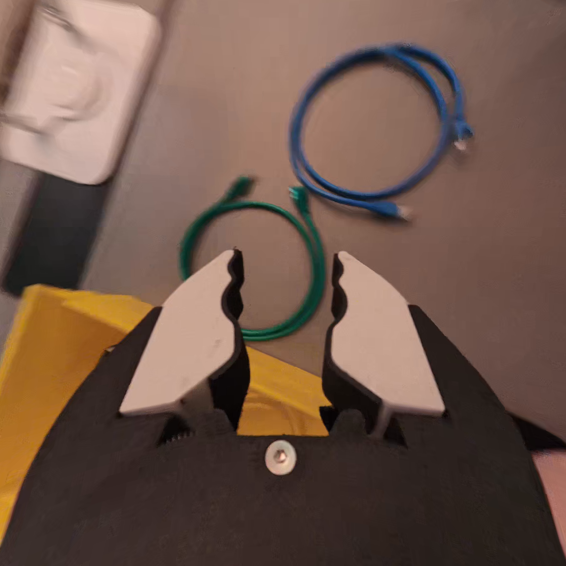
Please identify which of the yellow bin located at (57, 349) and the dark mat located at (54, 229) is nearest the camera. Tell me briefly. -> The yellow bin is nearer the lens.
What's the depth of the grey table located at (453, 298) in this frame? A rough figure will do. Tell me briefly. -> Depth: 260mm.
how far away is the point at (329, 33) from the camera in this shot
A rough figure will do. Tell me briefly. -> Approximately 279mm.
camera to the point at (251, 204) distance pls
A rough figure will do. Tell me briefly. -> 293mm, roughly.
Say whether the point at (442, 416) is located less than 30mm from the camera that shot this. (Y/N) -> N.
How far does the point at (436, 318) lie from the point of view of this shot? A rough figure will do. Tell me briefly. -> 263mm from the camera.
